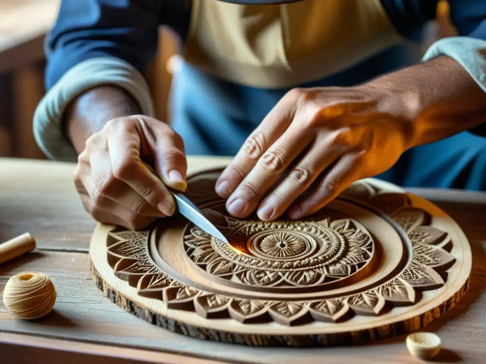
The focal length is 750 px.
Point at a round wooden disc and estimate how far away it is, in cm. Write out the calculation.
Pixel: (290, 268)
Edges: (95, 275), (468, 263)
Span in the image = √((468 - 95)² + (275 - 263)²) = 373 px
Actual span ≈ 32.2 cm
Distance from the camera = focal length × actual span / span in the image = 750 × 32.2 / 373 = 64.7 cm
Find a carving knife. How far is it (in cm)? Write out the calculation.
Pixel: (193, 213)
Edges: (144, 163), (228, 242)
Span in the image = √((228 - 144)² + (242 - 163)²) = 115 px
Actual span ≈ 10.8 cm
Distance from the camera = focal length × actual span / span in the image = 750 × 10.8 / 115 = 70.4 cm
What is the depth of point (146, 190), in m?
0.689
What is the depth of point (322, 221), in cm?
73.1
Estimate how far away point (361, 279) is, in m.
0.639
